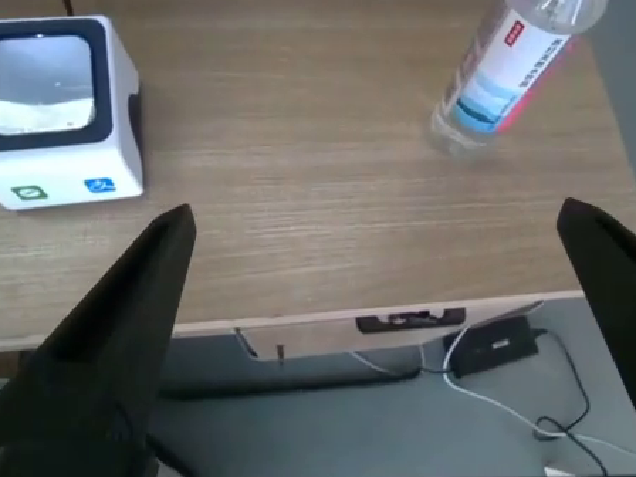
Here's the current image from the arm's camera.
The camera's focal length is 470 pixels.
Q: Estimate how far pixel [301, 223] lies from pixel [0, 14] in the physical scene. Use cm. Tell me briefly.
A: Close to 32.6 centimetres.
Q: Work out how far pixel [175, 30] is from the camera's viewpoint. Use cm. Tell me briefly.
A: Roughly 43.1 centimetres.
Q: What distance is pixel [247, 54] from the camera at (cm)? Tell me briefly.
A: Looks like 42.9 centimetres.
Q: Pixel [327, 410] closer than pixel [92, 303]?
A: Nope
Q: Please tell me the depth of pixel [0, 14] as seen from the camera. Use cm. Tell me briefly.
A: It's roughly 41.8 centimetres from the lens.
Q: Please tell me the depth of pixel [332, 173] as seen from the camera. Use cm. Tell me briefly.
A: Roughly 39.5 centimetres.
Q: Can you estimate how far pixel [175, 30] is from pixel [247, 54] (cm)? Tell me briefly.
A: Looks like 7.0 centimetres.
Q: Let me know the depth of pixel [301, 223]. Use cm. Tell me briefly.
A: Roughly 37.7 centimetres from the viewpoint.
